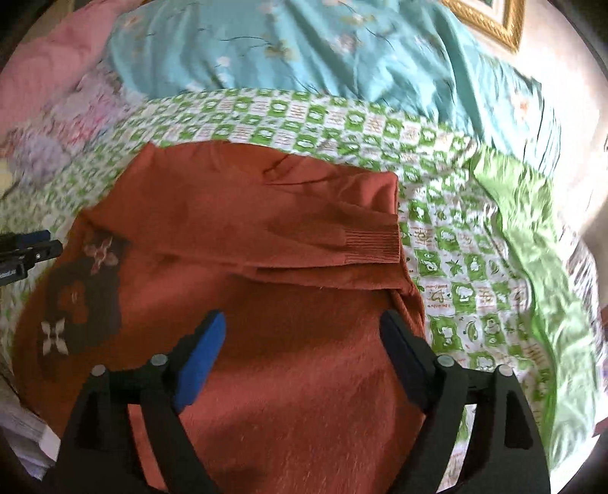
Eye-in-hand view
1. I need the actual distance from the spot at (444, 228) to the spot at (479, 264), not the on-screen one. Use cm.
My estimate is 7.8 cm.
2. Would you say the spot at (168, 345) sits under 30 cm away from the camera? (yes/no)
Yes.
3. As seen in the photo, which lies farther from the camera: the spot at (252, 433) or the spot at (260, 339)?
The spot at (260, 339) is the more distant one.
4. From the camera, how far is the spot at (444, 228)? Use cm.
It's 30.6 cm away.
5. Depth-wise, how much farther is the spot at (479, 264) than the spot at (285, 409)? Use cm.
11.3 cm farther.
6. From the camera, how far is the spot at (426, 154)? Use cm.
Somewhere near 41.6 cm.
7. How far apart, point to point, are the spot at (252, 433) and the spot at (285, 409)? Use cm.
Estimated: 3.4 cm.
